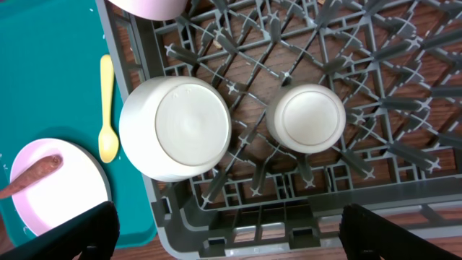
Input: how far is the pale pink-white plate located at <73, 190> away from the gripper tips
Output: about 0.391 m
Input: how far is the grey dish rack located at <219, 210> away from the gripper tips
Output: about 0.244 m
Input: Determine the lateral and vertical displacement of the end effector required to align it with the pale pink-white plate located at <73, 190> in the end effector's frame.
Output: left: 0.258 m, down: 0.180 m
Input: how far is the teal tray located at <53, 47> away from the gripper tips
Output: about 0.413 m
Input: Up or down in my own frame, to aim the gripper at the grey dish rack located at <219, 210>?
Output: down
